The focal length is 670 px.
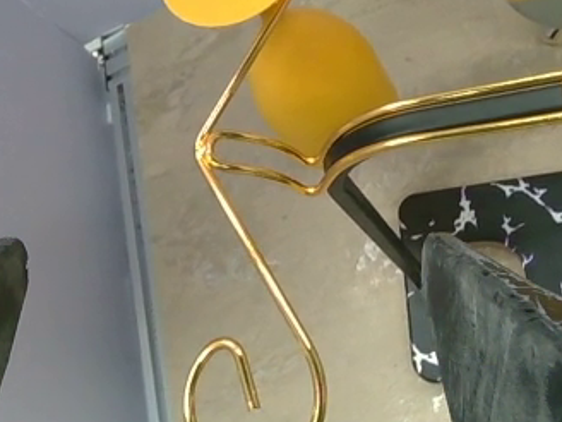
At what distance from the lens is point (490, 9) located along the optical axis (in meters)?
0.568

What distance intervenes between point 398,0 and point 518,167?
0.649ft

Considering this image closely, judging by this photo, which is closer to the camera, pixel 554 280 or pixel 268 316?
pixel 554 280

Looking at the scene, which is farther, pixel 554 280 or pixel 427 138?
pixel 554 280

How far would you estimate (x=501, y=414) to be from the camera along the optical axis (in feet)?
0.356

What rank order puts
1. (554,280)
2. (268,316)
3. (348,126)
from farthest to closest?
(268,316) → (554,280) → (348,126)

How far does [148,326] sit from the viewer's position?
0.636m

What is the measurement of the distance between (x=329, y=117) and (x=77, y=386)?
338 millimetres

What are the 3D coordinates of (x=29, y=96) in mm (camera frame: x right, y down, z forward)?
(-246, -111, 636)

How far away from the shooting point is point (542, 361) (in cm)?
9.2

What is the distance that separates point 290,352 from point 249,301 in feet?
0.188

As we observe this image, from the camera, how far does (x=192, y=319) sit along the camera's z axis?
23.42 inches

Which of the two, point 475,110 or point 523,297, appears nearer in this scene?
point 523,297

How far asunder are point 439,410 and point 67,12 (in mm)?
547

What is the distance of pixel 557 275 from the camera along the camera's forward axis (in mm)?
470

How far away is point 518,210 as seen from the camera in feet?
1.617

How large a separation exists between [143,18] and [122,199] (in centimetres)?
21.1

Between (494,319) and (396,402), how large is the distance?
42.0cm

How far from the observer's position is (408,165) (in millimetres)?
557

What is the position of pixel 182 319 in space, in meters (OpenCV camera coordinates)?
(-0.087, 0.095, 0.599)

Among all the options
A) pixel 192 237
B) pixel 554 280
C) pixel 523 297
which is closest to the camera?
pixel 523 297

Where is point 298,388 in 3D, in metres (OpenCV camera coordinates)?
(0.014, 0.137, 0.539)

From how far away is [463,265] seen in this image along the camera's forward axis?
0.412 feet
